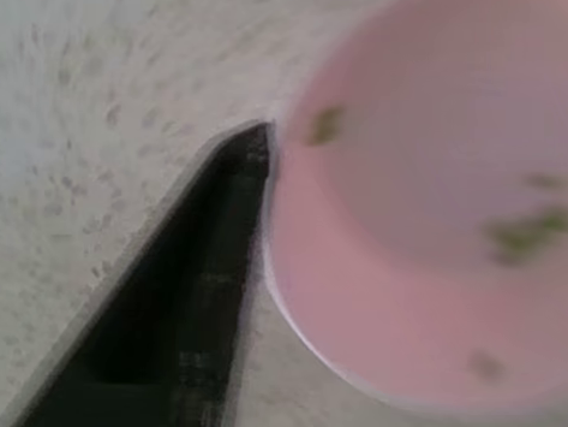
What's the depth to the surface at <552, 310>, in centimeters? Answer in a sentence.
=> The distance from the camera to the surface at <552, 310> is 22.6 centimeters.
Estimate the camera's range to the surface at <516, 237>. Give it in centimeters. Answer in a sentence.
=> The estimated depth of the surface at <516, 237> from the camera is 23.1 centimeters.
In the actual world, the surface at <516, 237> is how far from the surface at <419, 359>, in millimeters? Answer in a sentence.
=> Taking depth into account, the surface at <516, 237> and the surface at <419, 359> are 48 millimeters apart.
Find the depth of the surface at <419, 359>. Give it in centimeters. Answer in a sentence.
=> The surface at <419, 359> appears at a camera distance of 22.1 centimeters.
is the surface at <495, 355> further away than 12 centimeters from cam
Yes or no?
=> Yes.
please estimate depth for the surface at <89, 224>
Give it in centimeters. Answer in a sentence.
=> In this image, the depth of the surface at <89, 224> is roughly 23.1 centimeters.
